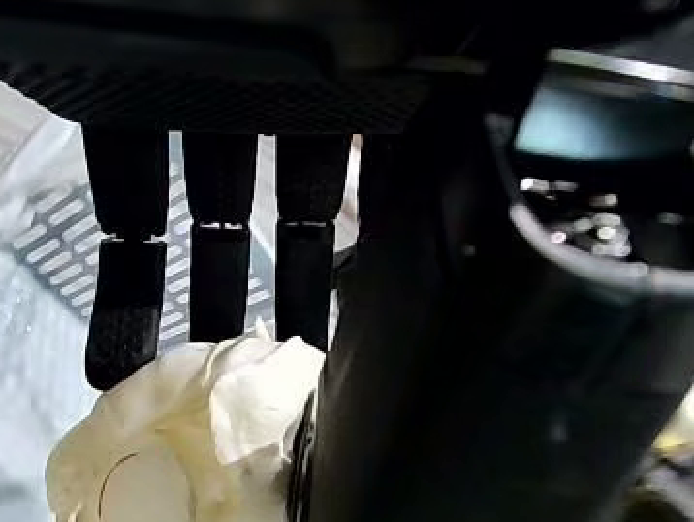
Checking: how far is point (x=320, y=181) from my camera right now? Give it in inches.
5.9 in from the camera.
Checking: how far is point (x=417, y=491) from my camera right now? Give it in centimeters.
Roughly 6.9 cm.
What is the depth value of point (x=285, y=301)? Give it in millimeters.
It's 163 mm away.
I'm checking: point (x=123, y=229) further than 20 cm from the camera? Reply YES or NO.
NO
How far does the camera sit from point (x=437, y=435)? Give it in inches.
Maybe 2.5 in.
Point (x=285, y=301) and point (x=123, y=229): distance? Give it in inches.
approx 1.9 in
